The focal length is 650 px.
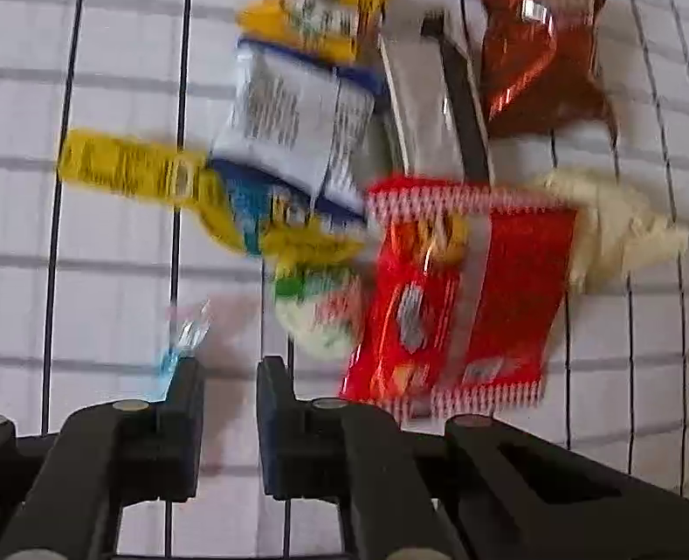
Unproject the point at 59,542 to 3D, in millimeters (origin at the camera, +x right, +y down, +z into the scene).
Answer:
(-30, 30, 63)

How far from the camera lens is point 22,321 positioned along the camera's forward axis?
222mm

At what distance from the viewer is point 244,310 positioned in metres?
0.26

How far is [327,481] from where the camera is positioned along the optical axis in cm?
9.6

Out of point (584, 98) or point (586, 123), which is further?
point (586, 123)

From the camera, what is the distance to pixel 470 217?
9.18 inches

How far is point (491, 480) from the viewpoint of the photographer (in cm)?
8.1

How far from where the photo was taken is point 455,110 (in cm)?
28.0

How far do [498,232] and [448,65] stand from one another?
9.2 centimetres

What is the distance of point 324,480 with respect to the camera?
0.10m

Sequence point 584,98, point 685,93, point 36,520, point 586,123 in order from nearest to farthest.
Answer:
point 36,520
point 584,98
point 586,123
point 685,93

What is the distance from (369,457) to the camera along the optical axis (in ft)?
0.29

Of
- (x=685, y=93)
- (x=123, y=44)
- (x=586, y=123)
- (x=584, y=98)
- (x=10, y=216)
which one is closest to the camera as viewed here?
(x=10, y=216)

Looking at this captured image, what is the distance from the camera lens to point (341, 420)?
9.9 cm

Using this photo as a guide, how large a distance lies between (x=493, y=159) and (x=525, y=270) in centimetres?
8.3

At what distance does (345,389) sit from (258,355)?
3.8cm

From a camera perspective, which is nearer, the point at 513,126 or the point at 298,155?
the point at 298,155

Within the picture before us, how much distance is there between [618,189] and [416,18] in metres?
0.13

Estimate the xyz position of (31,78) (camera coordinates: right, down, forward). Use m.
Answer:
(-0.124, -0.081, 0.233)

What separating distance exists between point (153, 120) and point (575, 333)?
0.732 ft

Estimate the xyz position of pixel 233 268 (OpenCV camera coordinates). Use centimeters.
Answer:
(-4.3, -0.4, 25.5)

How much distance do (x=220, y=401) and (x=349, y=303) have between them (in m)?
0.06

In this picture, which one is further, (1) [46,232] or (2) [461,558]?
(1) [46,232]
